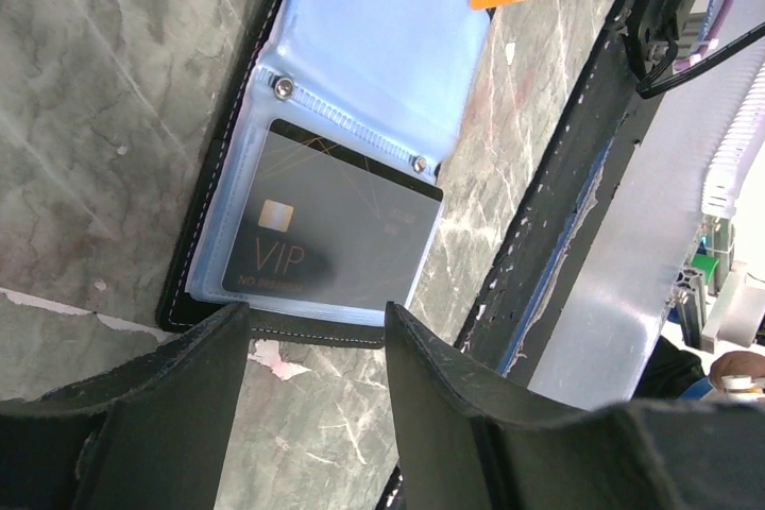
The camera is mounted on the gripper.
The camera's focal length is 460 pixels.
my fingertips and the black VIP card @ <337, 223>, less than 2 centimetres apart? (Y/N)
N

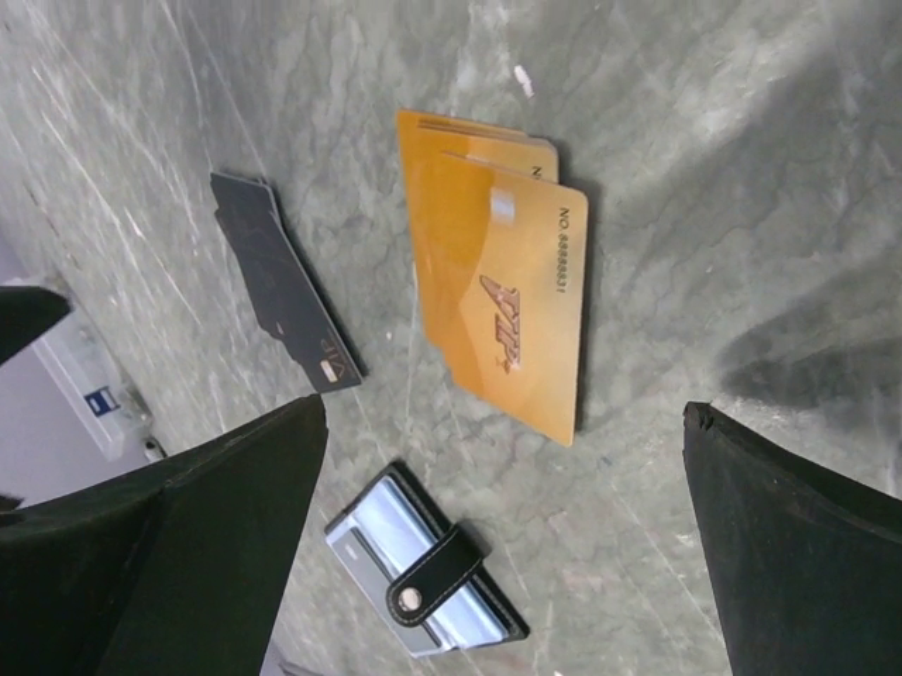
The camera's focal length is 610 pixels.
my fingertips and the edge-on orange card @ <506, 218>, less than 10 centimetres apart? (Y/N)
Y

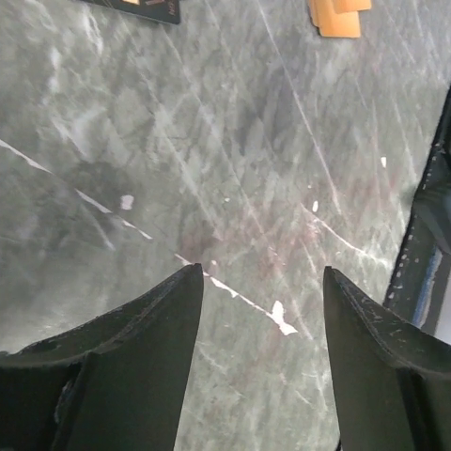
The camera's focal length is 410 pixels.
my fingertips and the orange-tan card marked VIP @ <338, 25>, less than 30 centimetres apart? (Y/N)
Y

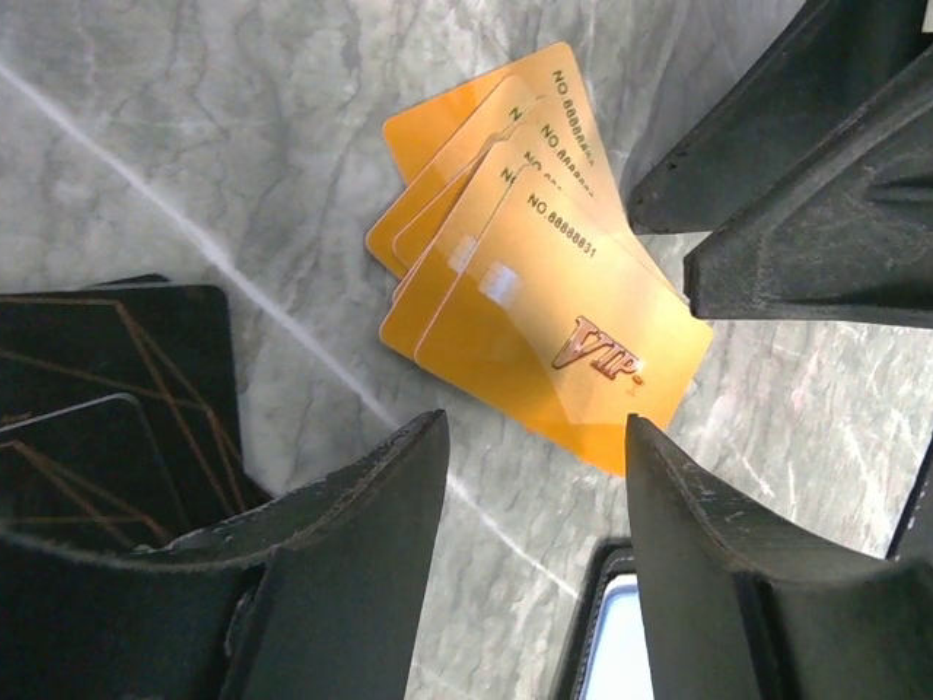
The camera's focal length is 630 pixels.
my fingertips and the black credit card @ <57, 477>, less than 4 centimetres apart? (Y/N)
N

